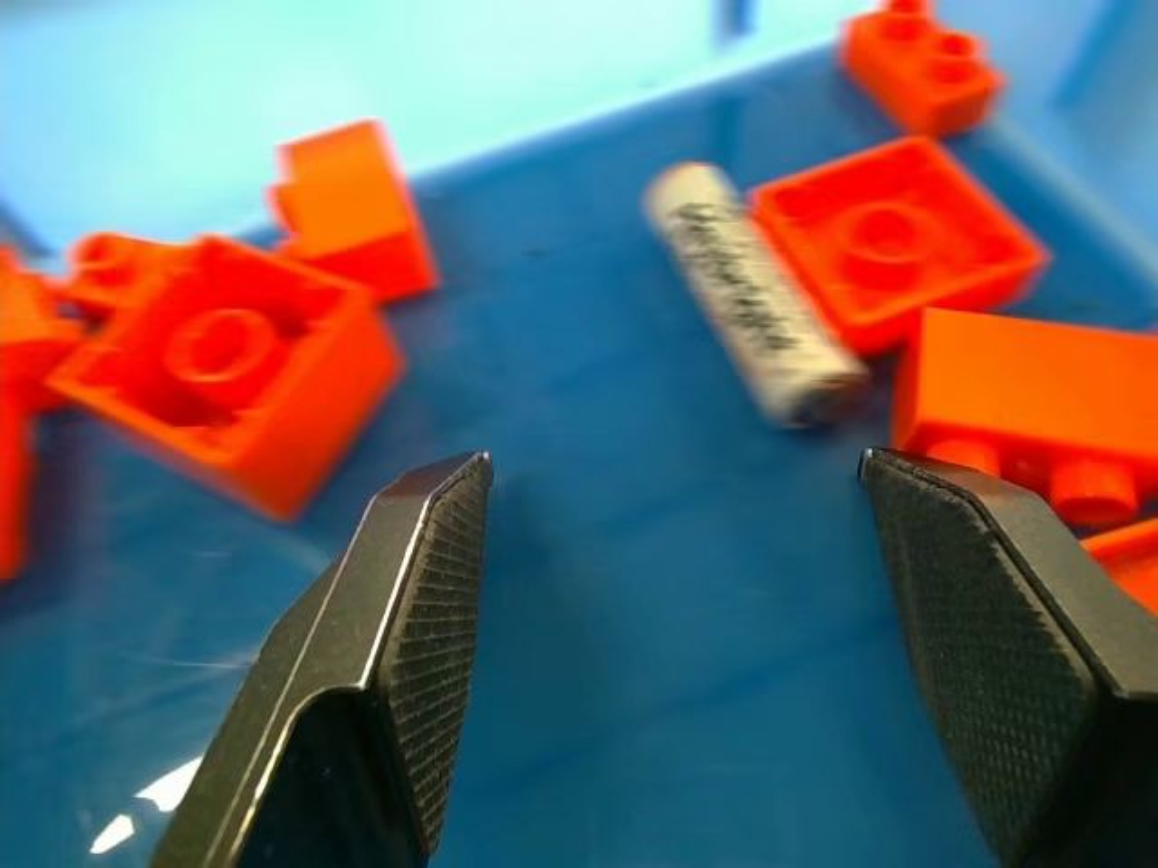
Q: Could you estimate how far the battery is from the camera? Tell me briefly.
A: It's 4.4 inches away.
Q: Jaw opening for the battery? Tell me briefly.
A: Roughly 0.6 inches.
